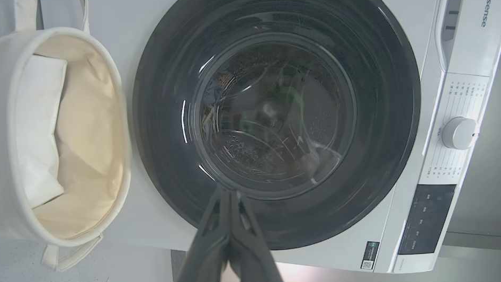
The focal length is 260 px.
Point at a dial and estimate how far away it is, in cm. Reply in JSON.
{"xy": [460, 130], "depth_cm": 36.0}
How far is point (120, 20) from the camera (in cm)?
39.9
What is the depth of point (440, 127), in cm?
37.2
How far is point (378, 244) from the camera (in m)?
0.442
